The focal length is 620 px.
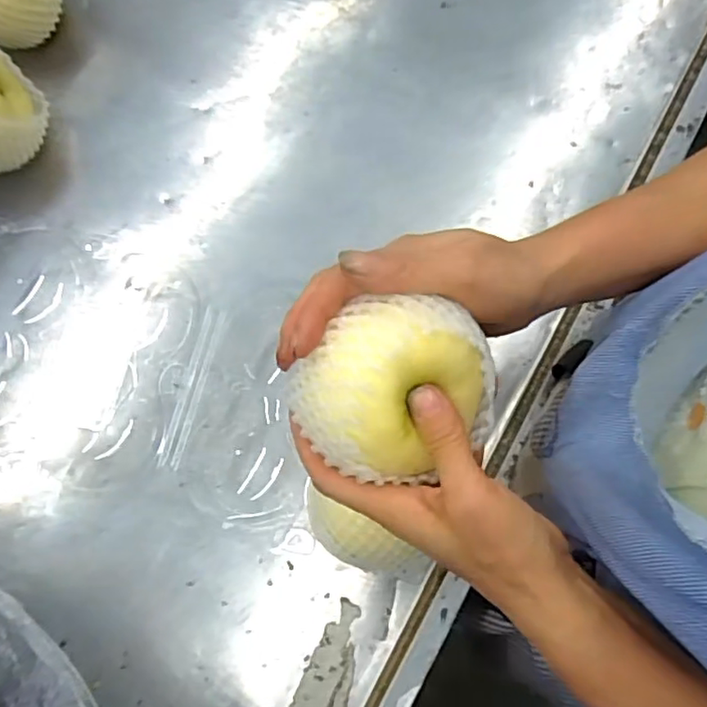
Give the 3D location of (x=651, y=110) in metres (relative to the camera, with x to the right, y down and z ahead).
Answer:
(0.263, -0.211, 0.561)

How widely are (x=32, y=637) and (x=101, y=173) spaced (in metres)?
0.393

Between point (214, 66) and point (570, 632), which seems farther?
point (214, 66)

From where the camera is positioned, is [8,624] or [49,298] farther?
[49,298]

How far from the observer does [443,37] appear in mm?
597

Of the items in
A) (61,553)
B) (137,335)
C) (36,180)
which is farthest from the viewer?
(36,180)

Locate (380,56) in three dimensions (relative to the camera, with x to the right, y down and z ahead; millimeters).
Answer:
(24, -270, 589)

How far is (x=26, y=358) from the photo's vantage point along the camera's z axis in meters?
0.523

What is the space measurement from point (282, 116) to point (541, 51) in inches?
9.57

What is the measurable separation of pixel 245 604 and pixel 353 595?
0.084 metres

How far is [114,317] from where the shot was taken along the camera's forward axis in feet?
1.750

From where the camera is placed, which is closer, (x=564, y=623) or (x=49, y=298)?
(x=564, y=623)

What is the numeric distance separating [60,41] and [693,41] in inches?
22.86

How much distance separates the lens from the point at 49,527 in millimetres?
485

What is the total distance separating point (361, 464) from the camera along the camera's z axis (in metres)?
0.276

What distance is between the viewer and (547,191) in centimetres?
54.3

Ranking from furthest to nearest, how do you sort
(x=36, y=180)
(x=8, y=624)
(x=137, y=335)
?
(x=36, y=180), (x=137, y=335), (x=8, y=624)

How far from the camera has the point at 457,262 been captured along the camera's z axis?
0.940ft

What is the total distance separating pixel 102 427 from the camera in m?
0.500

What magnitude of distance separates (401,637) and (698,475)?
28.0 centimetres

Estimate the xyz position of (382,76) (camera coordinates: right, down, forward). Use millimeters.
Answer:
(26, -249, 581)

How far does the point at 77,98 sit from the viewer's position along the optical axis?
594mm

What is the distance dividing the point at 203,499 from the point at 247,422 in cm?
7.0
